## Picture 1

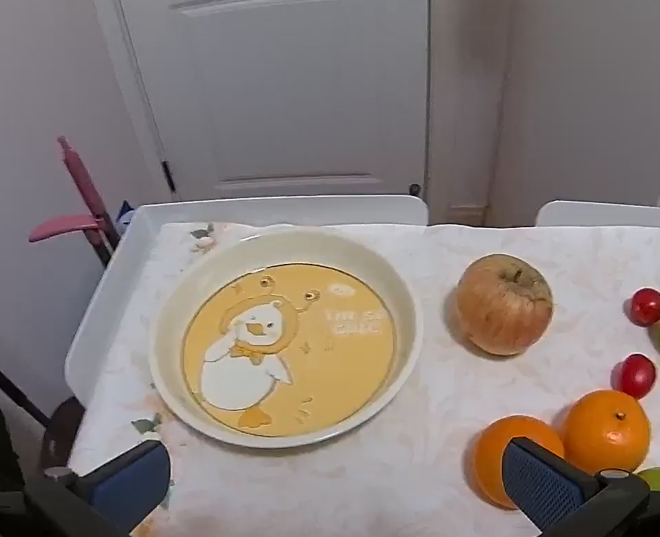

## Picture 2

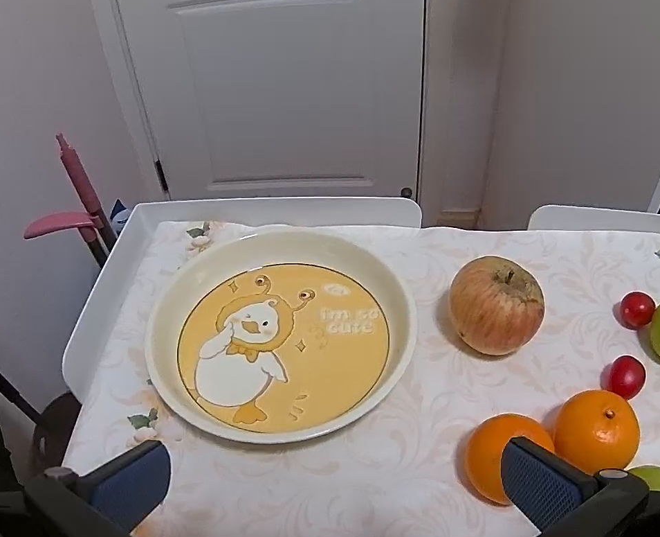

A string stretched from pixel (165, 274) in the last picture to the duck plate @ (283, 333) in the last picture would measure 13 cm.
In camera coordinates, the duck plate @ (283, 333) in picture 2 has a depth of 40 cm.
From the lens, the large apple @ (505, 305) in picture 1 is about 33 cm away.
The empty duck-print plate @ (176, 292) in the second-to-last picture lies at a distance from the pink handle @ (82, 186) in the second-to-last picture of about 28 cm.
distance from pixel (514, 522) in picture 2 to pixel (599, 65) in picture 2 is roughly 64 cm
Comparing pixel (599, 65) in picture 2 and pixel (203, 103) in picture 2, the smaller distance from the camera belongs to pixel (599, 65) in picture 2.
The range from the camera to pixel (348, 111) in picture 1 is 133 cm.
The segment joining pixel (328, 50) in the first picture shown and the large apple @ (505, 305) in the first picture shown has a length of 106 cm.
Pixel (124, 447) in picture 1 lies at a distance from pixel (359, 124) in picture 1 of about 117 cm.
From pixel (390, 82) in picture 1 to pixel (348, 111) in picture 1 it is 14 cm.
